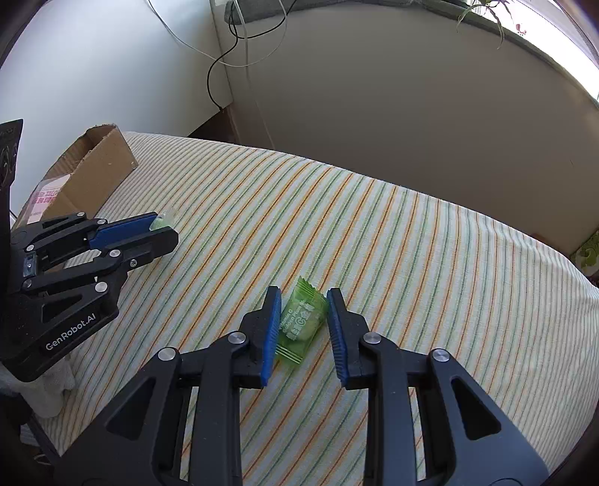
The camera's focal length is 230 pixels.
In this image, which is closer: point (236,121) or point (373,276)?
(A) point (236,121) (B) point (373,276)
B
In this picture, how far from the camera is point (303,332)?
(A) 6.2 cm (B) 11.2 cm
B
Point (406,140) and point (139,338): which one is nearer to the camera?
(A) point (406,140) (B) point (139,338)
B
